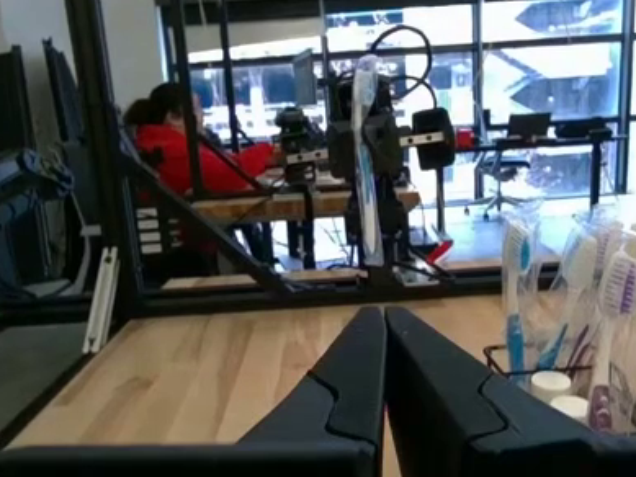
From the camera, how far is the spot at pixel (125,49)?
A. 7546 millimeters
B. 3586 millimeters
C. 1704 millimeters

B. 3586 millimeters

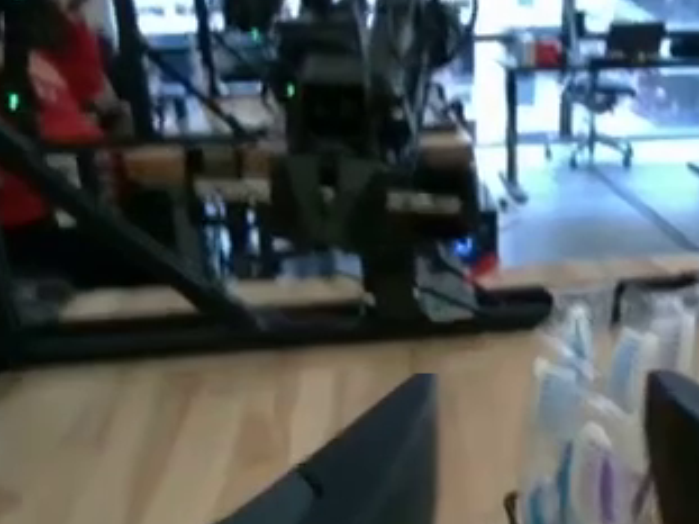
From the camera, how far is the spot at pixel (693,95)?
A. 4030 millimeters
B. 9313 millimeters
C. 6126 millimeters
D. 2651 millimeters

A. 4030 millimeters

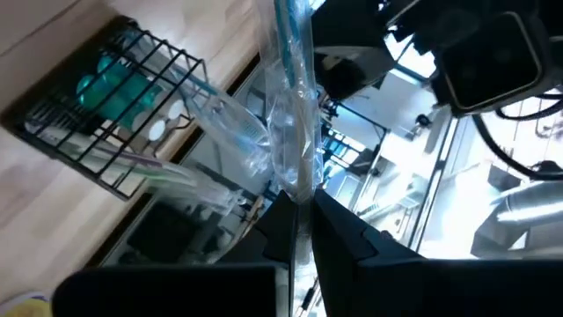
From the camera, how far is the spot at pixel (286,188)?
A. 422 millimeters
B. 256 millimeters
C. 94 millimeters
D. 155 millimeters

C. 94 millimeters

